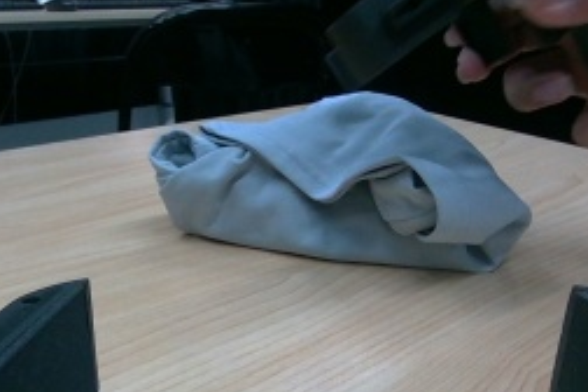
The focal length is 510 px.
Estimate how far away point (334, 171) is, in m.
0.277
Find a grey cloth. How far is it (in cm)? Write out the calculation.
Pixel: (341, 183)
Edges: (149, 159), (512, 190)
Apparent size = √((512 − 149)² + (190 − 159)²) = 364 px
True size ≈ 19.2 cm
Depth = focal length × true size / apparent size = 510 × 19.2 / 364 = 26.9 cm
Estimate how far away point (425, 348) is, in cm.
21.3
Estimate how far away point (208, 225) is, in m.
0.295
